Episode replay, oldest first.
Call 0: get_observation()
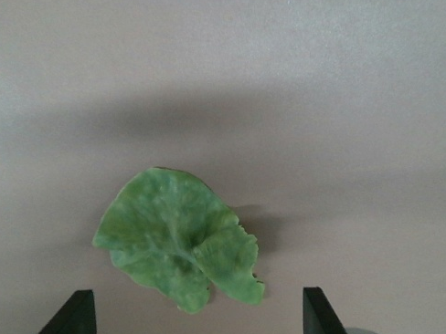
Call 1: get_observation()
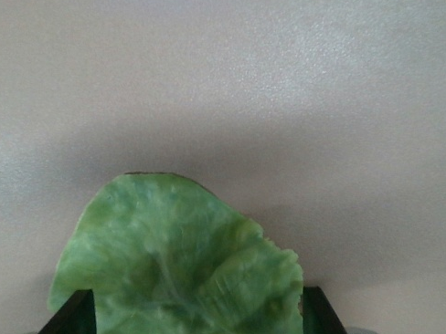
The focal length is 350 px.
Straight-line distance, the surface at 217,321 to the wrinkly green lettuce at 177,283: 2.5 centimetres.
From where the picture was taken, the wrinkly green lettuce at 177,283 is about 16.3 centimetres away.
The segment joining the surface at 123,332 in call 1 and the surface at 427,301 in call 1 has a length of 15.0 centimetres.
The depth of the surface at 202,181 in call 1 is 16.9 centimetres.
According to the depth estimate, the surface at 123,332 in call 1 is 17.6 centimetres from the camera.
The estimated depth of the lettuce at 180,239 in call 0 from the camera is 25.5 centimetres.
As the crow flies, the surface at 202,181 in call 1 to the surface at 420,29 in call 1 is 11.7 centimetres.
